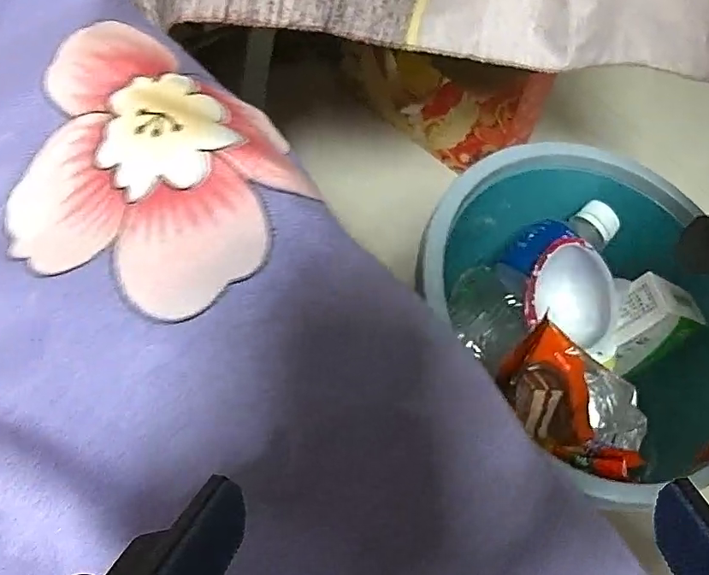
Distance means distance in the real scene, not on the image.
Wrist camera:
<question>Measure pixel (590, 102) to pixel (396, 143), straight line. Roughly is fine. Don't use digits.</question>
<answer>Forty-eight centimetres</answer>
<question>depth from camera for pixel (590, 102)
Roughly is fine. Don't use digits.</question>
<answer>One hundred three centimetres</answer>
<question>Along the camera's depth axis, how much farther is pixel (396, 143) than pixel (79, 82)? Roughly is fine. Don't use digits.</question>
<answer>Seventy-two centimetres</answer>
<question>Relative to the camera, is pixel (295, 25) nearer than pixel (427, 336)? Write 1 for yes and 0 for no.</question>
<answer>0</answer>
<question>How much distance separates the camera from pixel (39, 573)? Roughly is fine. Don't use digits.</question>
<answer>Thirteen centimetres</answer>
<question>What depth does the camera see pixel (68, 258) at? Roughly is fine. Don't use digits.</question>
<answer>Eighteen centimetres</answer>
